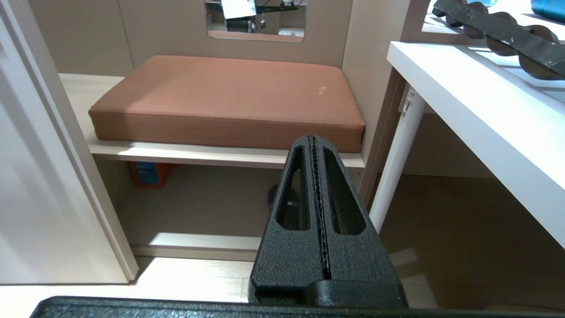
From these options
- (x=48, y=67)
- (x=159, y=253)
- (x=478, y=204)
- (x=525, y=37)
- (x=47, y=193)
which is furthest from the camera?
(x=478, y=204)

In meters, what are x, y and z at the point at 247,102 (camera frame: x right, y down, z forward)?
(-0.098, -0.151, 0.763)

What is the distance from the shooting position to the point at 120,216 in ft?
3.249

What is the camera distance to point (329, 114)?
739 mm

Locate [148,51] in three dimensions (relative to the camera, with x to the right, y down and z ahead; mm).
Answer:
(-499, -397, 1048)

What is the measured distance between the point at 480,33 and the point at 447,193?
3.146 ft

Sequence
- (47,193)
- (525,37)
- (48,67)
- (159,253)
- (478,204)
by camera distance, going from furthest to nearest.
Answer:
(478,204)
(159,253)
(47,193)
(48,67)
(525,37)

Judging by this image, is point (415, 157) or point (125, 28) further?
point (415, 157)

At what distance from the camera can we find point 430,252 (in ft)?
3.441

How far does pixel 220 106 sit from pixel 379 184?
43.8 centimetres

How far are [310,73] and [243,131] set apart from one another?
38.4 centimetres

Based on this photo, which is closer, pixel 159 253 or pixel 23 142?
pixel 23 142

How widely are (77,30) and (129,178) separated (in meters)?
0.553

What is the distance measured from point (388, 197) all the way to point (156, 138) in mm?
596

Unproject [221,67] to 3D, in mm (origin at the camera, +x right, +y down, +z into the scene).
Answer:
(-213, -310, 965)

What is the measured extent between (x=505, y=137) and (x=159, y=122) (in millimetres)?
687

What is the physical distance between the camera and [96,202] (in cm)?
67.7

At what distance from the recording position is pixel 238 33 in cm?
101.6

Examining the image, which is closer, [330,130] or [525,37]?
[525,37]

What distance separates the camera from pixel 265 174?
3.992 ft

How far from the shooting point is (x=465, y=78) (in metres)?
0.392

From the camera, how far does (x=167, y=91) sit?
0.779 m

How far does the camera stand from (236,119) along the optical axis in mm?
704
